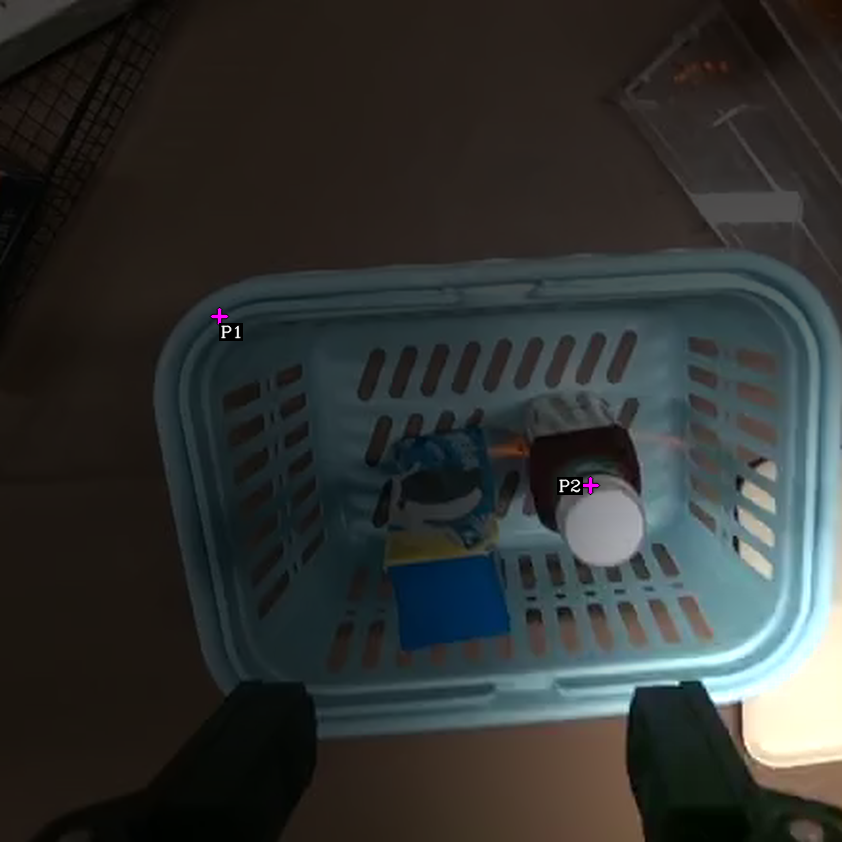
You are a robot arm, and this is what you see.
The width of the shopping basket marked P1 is 32 centimeters.
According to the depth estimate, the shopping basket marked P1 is 33 centimeters from the camera.
